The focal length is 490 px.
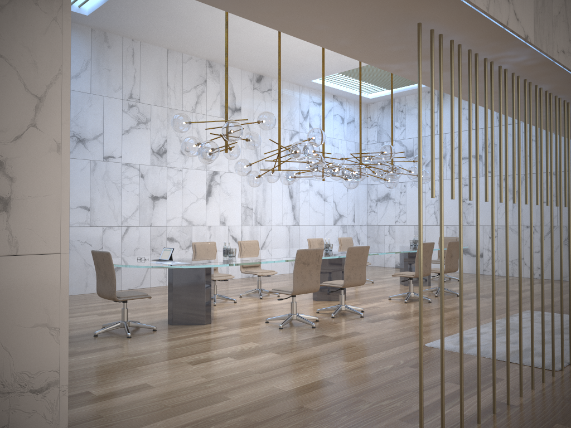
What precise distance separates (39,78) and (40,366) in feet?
2.14

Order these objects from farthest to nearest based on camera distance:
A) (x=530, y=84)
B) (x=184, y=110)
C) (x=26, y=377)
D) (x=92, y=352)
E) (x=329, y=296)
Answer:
(x=184, y=110)
(x=329, y=296)
(x=92, y=352)
(x=530, y=84)
(x=26, y=377)

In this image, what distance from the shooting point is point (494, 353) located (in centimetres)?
342

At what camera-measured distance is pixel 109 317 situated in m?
6.91

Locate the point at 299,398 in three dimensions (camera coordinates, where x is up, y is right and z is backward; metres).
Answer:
(-1.39, 0.10, -3.73)

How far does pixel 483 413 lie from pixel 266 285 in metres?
7.31

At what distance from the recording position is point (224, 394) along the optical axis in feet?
12.5

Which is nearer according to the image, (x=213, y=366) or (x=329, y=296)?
(x=213, y=366)

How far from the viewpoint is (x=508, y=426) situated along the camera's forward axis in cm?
321

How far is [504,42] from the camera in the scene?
10.6ft

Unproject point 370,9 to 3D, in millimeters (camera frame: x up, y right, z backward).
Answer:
(1129, 470, -2733)

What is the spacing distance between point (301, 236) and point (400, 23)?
34.3 ft

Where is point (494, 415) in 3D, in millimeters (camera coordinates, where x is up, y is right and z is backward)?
(-1382, 1432, -3391)

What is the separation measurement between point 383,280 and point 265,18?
9.30 metres

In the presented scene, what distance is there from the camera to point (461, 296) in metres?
3.09

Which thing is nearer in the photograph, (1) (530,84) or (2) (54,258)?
(2) (54,258)

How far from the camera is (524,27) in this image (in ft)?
10.4

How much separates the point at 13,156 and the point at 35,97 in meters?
0.15

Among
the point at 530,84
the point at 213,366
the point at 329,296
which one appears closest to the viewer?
the point at 530,84

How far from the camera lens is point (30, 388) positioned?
1.10 m

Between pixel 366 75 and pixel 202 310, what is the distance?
8.48m

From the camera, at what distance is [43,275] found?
112 centimetres
